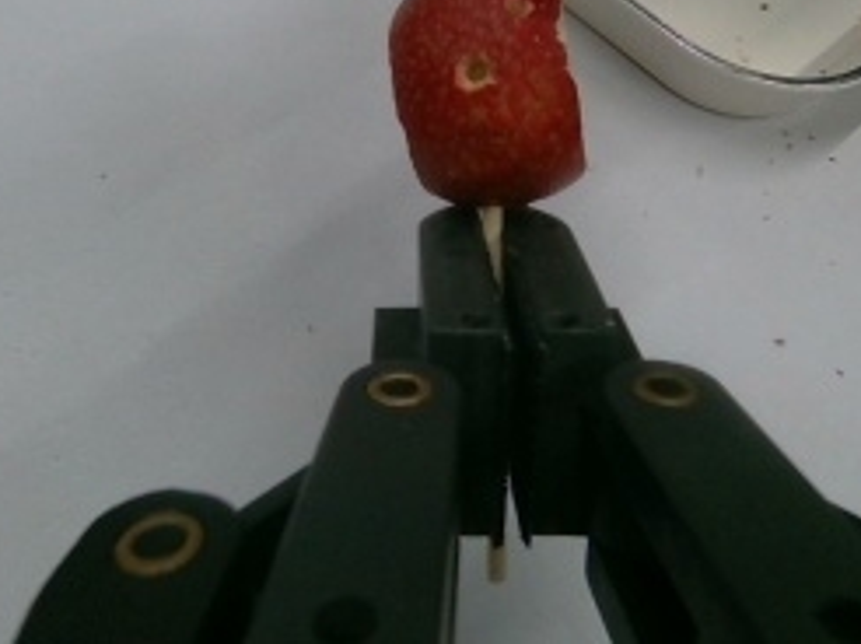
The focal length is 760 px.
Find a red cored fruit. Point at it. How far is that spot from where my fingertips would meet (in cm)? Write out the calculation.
Where the fingertips would meet: pixel (475, 274), depth ≈ 11.4 cm
Red cored fruit: pixel (477, 57), depth ≈ 8.5 cm
Ahead = object depth − fingertip depth = 8.5 − 11.4 = -2.9 cm
Right of the fingertips ≈ -0.2 cm
Down from the fingertips ≈ -2.6 cm
Distance = √(ahead² + right² + down²) = √((-2.9)² + (-0.2)² + (-2.6)²) = 3.9 cm
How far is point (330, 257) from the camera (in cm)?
14.1
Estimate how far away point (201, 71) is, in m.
0.161
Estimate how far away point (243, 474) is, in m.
0.119
